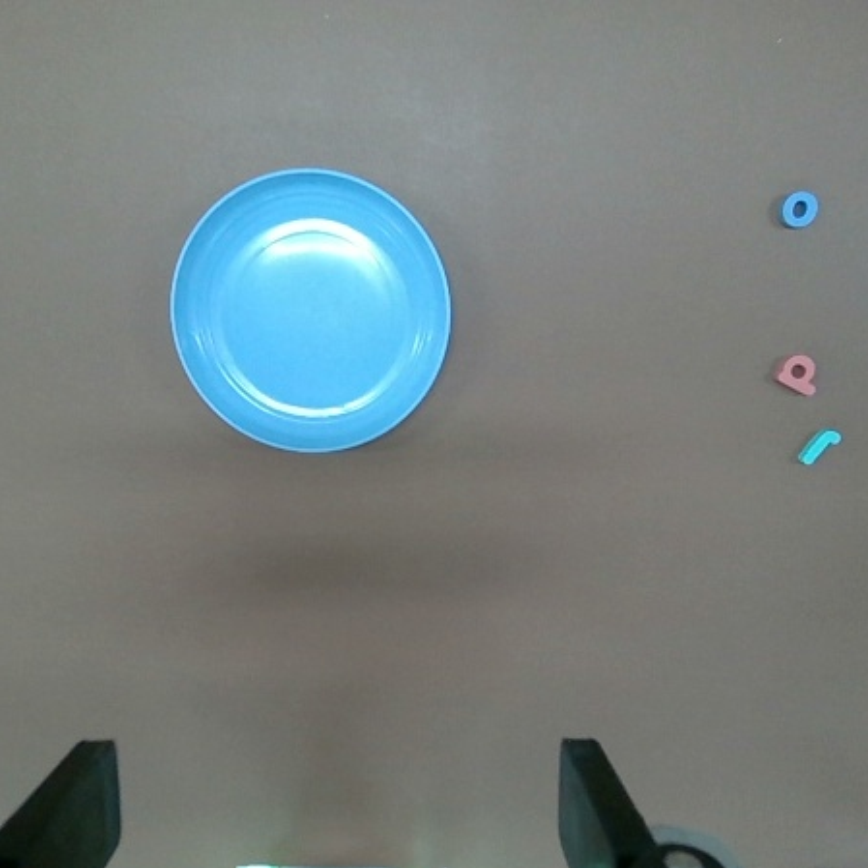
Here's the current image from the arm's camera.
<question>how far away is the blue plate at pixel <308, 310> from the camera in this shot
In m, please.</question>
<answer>0.544</answer>
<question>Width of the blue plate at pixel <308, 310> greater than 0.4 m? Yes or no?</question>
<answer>no</answer>
